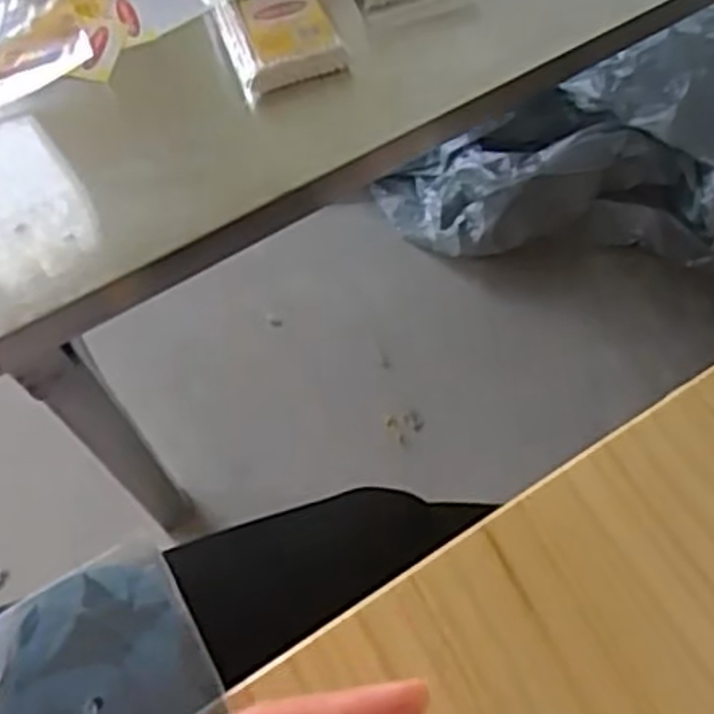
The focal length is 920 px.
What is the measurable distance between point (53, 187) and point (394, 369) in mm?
509

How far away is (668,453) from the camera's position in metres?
0.338

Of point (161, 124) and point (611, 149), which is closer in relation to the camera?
point (161, 124)

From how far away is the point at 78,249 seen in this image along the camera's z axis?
444 mm

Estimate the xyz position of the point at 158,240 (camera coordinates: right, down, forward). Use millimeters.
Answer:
(-93, -56, 443)

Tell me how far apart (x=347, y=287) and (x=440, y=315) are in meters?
0.100

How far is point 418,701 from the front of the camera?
0.890 feet

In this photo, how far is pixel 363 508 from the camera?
459mm

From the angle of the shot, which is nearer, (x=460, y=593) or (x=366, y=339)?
(x=460, y=593)

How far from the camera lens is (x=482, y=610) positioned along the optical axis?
1.046ft

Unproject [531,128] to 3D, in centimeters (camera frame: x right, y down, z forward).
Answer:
(17.9, -23.6, 92.3)

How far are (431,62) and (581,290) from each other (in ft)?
1.671

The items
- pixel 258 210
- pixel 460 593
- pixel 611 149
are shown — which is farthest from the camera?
pixel 611 149

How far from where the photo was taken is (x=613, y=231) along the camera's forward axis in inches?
37.16

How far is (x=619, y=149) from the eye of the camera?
90.2cm

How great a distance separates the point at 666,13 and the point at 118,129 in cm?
31.6

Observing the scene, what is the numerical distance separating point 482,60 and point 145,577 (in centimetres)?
31.0

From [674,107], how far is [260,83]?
516mm

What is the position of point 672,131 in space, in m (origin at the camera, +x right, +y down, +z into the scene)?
(0.304, -0.217, 0.854)

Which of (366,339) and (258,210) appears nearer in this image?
(258,210)

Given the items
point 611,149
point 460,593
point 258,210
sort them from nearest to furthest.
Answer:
1. point 460,593
2. point 258,210
3. point 611,149

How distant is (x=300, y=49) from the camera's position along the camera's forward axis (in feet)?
1.534

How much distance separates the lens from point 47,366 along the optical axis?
0.495m
